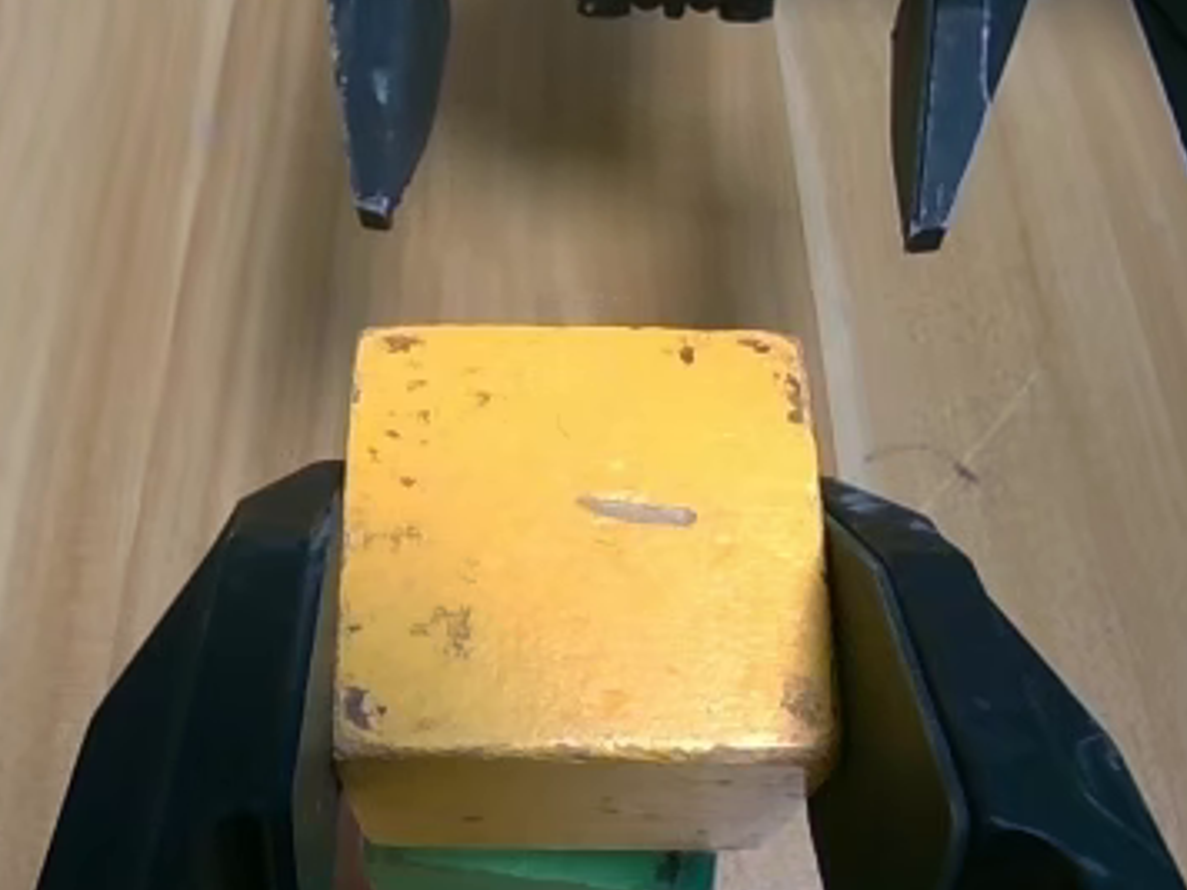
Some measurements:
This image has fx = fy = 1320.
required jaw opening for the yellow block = 3.8 cm
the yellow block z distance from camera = 10.0 cm
